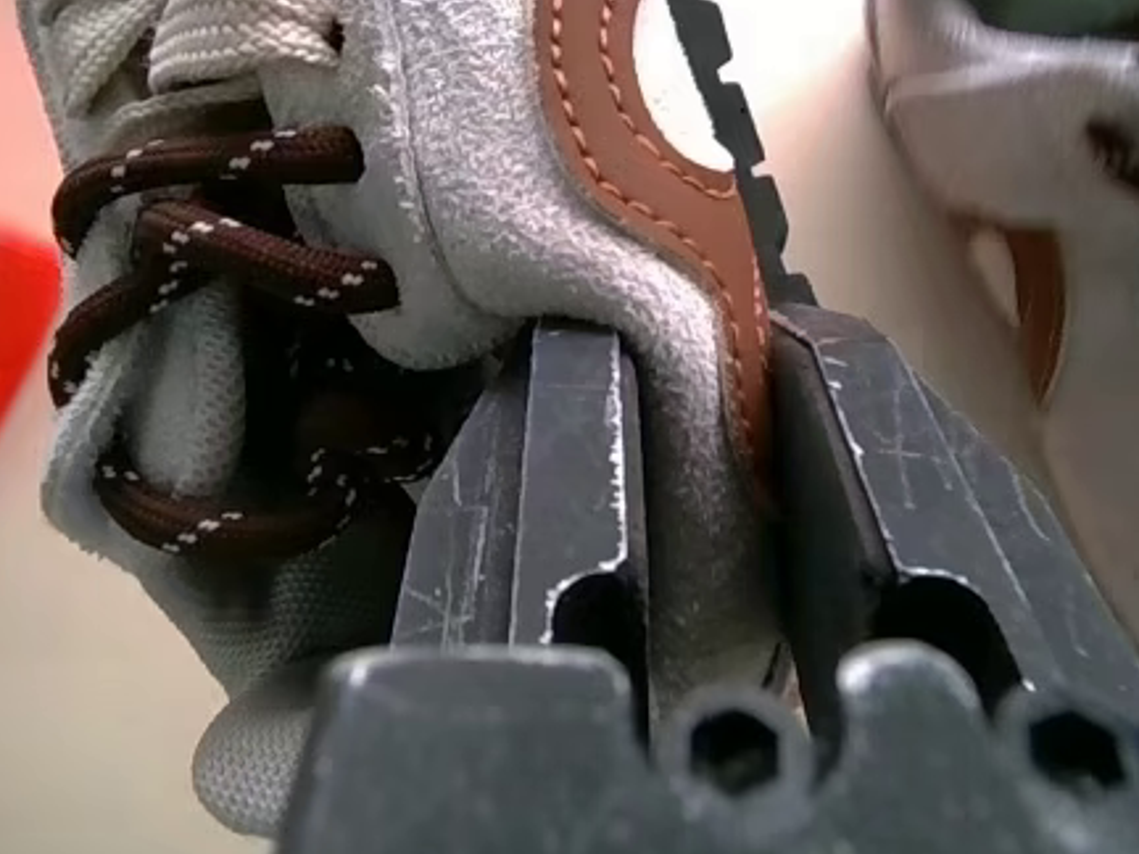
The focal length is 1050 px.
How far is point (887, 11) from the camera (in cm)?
17.4
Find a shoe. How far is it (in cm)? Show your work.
Location: (373, 98)
Endpoints: (63, 247), (729, 156)
Span in pixels = √((729 - 63)² + (247 - 156)²) = 672 px
True span ≈ 5.7 cm
Depth = focal length · true span / span in pixels = 1050 · 5.7 / 672 = 8.9 cm
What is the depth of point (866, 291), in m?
0.18
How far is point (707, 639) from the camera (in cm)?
7.9
